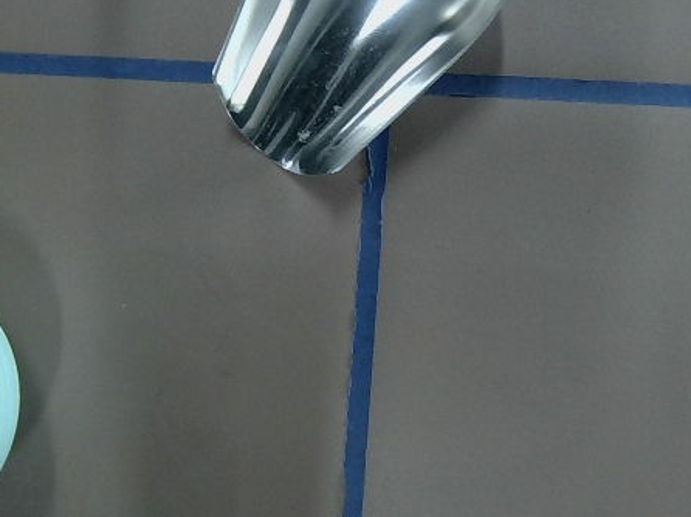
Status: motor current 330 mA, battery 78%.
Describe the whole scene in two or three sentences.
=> A shiny, curved metal piece extends into view from the top, above a plain grey-brown surface. Blue strips on the surface form a T shape, with one running across near the top and another running down from it. Part of a pale, light blue-green rounded object shows at the left edge.
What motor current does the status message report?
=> The reported motor current is 330 mA.
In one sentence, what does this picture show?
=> The picture shows a shiny curved metal piece over a grey-brown surface marked with blue lines, with the edge of a pale rounded object at the left.
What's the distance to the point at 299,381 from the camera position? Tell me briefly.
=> 32.9 centimeters.
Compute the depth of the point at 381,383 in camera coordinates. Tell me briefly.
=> I'd estimate 32.6 centimeters.
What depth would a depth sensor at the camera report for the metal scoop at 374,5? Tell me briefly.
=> That's 30.2 centimeters.
